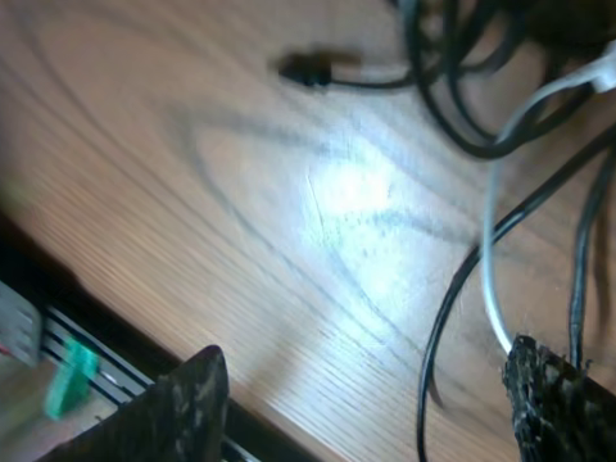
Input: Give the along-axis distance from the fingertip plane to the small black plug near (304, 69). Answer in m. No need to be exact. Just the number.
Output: 0.13
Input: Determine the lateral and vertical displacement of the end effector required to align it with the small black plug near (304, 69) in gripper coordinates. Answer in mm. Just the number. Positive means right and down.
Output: [-24, -59]
